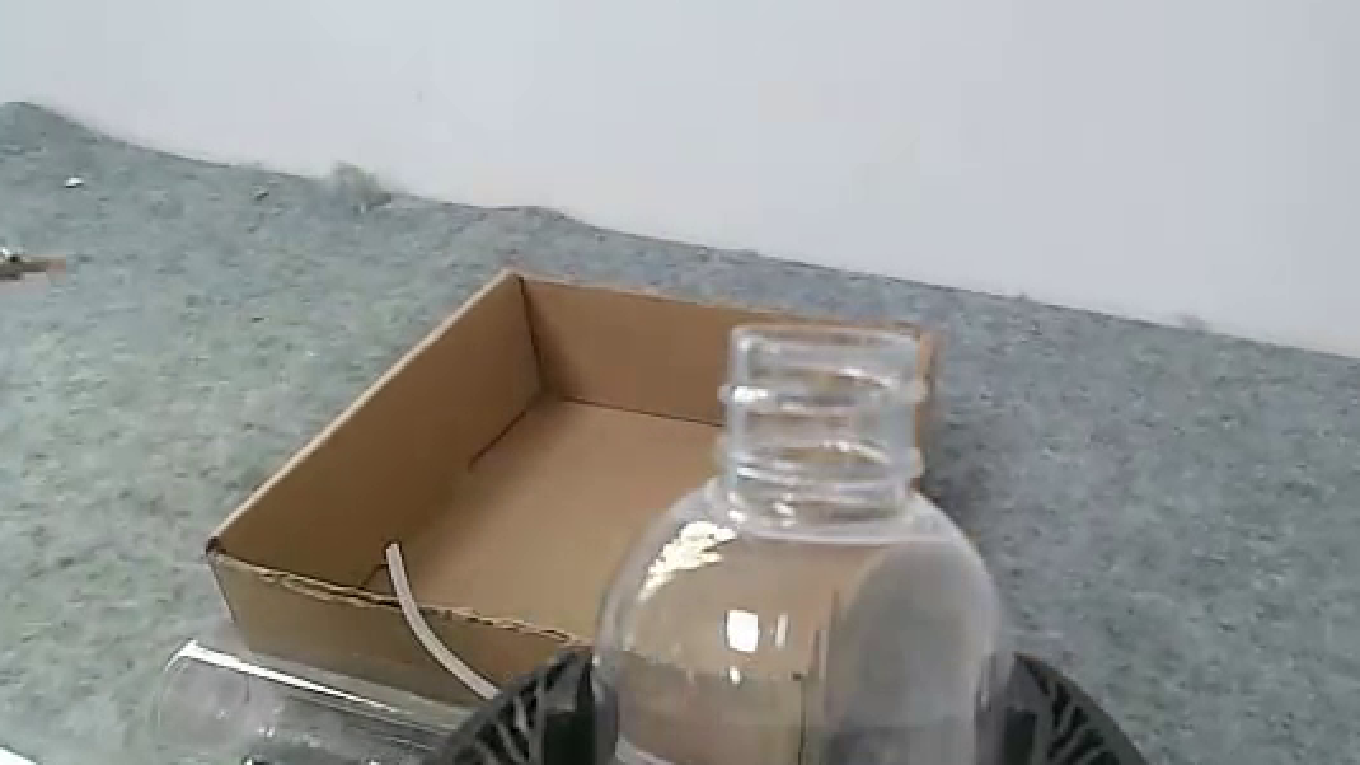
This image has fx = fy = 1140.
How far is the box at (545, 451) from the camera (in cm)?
35.8
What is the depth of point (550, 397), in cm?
41.9
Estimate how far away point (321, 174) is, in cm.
58.6
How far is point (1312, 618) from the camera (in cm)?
33.6
